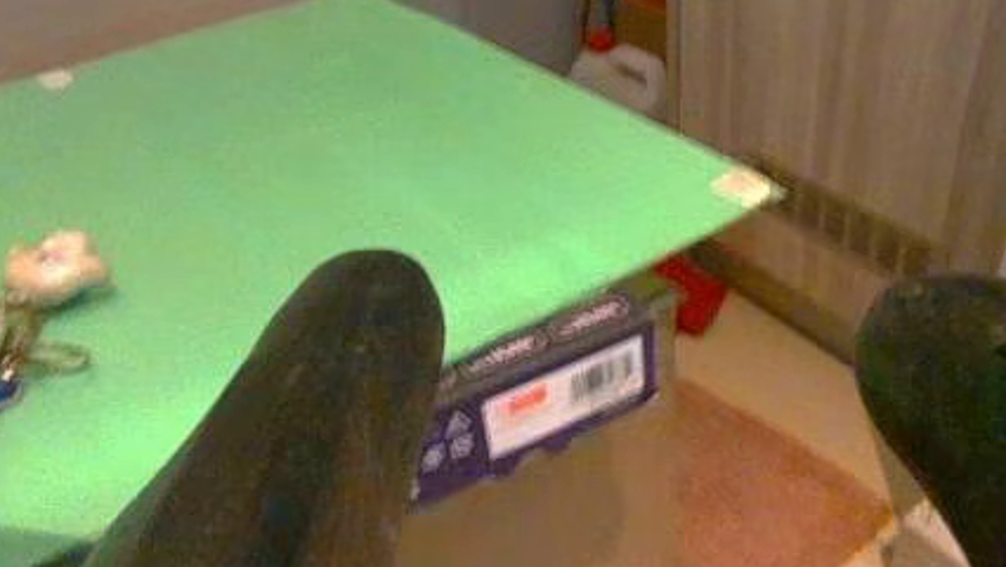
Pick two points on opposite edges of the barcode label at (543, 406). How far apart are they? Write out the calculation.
Physical span ≈ 7.6 cm
Edge pixels: (488, 431), (644, 363)
Span in pixels = √((644 - 488)² + (431 - 363)²) = 170 px
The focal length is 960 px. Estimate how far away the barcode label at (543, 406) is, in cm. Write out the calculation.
Depth = focal length · physical span / span in pixels = 960 · 7.6 / 170 = 42.9 cm
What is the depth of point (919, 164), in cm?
88.2
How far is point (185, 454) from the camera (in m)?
0.07
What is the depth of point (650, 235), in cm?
43.9
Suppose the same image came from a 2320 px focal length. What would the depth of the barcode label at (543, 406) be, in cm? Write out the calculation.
Depth = focal length · physical span / span in pixels = 2320 · 7.6 / 170 = 103.7 cm
